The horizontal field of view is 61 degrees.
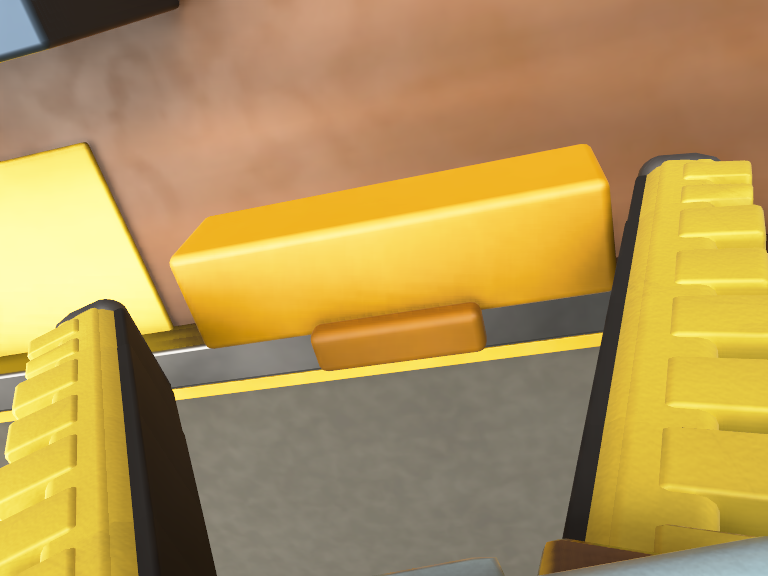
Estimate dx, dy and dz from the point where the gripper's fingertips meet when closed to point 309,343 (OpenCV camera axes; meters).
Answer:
(-0.029, 0.022, 0.116)

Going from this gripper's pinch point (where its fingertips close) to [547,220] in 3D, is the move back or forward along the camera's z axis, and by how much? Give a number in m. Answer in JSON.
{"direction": "back", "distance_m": 0.019}

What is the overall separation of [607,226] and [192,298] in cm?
8.6

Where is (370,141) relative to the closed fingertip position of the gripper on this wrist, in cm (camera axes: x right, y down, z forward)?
(-0.4, -5.3, 9.3)

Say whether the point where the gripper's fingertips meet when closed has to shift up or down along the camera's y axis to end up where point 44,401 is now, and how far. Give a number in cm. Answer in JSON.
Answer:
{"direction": "down", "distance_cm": 1.9}

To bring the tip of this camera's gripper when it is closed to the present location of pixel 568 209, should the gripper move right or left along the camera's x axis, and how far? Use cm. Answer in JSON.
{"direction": "right", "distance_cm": 3.4}

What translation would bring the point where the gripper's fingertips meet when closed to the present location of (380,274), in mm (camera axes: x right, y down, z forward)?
(0, -3, -9)

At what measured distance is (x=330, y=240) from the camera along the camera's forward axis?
5.07 inches

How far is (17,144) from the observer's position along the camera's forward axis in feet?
0.822

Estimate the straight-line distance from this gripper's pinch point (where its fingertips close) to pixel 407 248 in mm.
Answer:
16

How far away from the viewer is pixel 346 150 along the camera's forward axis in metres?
0.236

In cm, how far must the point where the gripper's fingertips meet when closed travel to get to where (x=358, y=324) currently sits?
1.1

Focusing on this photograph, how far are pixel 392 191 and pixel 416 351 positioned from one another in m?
0.034

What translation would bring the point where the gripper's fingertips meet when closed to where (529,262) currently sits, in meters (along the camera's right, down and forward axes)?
(0.029, -0.005, -0.014)

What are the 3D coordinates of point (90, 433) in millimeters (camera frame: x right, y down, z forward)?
(-45, 22, 99)

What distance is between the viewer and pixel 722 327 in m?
0.079

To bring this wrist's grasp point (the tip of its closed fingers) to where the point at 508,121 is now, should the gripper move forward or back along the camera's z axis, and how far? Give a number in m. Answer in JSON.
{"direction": "forward", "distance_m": 0.084}

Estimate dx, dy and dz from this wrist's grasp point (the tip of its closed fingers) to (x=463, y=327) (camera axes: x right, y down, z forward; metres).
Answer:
(0.016, 0.008, -0.012)

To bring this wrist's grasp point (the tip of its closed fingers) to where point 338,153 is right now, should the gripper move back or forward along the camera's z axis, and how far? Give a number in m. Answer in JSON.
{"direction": "forward", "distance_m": 0.097}
